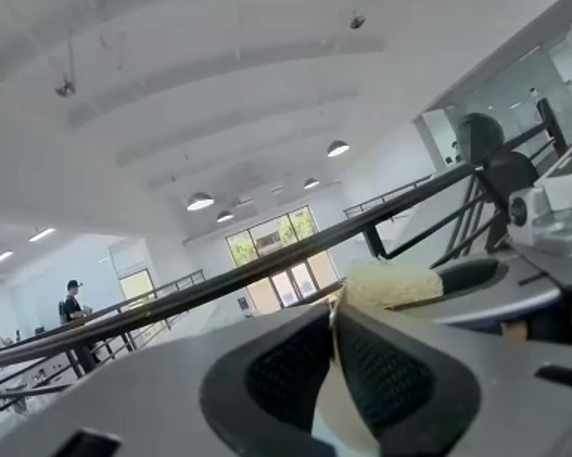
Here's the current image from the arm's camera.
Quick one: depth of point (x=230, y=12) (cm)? 202.6 centimetres
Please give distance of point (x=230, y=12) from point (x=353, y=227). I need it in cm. 297.6 centimetres
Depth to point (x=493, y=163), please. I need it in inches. 23.2 inches
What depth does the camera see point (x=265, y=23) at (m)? 2.334 metres
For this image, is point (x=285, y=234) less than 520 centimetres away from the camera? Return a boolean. false
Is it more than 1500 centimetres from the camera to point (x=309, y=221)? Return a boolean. false
